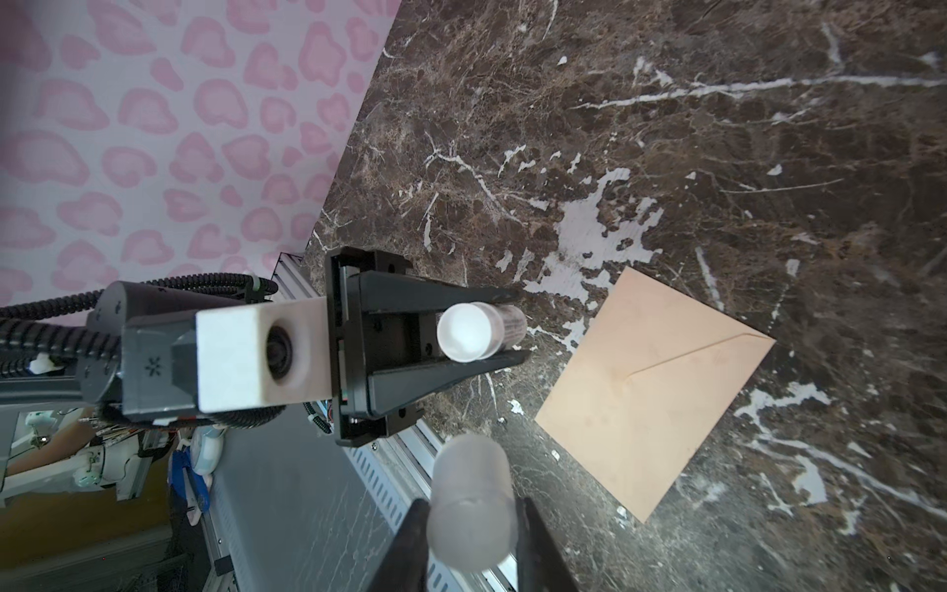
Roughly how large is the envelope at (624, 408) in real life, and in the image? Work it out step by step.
Physical span ≈ 15.9 cm
Opposite edges: (583, 466), (701, 303)
Span in the image = sqrt((701 - 583)^2 + (466 - 303)^2) = 201 px
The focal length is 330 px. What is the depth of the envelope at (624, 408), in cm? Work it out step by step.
Depth = focal length * physical span / span in the image = 330 * 15.9 / 201 = 26.1 cm
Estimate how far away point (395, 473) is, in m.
0.416
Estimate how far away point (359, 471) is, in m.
0.452
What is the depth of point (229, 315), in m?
0.103
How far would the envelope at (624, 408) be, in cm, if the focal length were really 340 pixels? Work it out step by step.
Depth = focal length * physical span / span in the image = 340 * 15.9 / 201 = 26.9 cm
